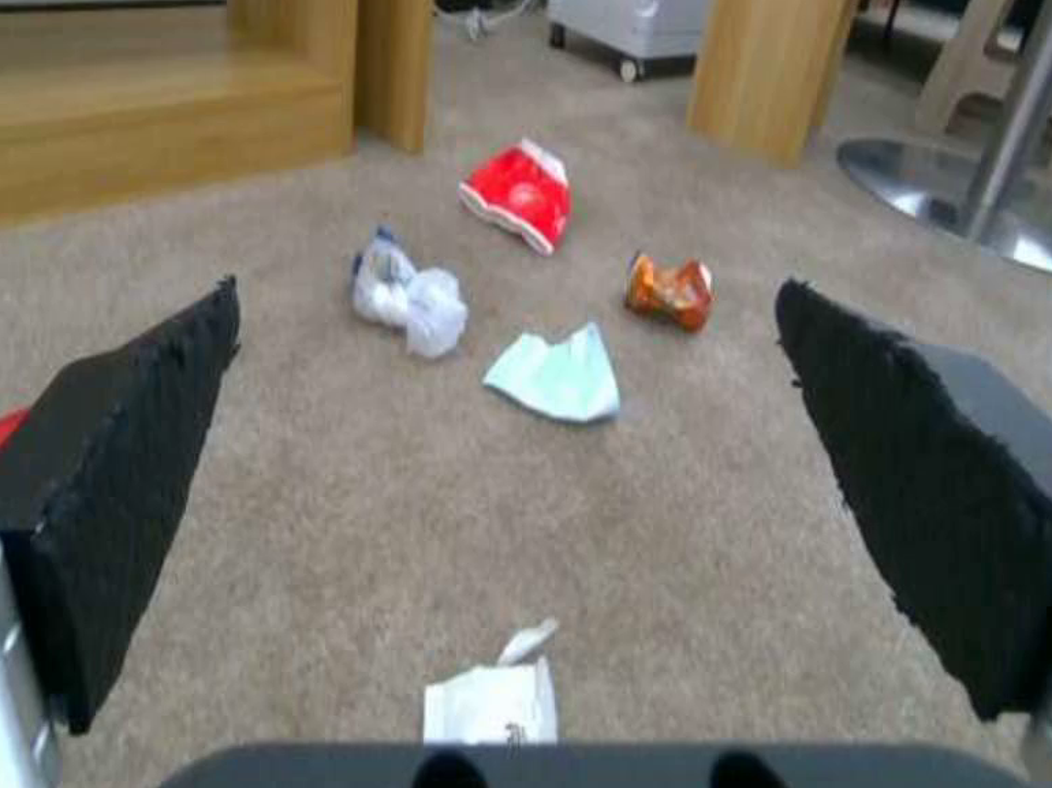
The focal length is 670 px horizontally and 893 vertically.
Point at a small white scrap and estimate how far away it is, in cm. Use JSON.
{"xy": [492, 695], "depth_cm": 39.9}
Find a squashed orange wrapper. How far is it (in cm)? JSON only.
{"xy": [670, 290], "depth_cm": 75.0}
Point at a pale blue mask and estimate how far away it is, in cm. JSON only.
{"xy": [555, 373], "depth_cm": 63.8}
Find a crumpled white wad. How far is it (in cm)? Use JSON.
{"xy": [410, 299], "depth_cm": 65.8}
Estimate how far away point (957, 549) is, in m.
0.085
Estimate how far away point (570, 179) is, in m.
1.067
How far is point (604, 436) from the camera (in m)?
0.606
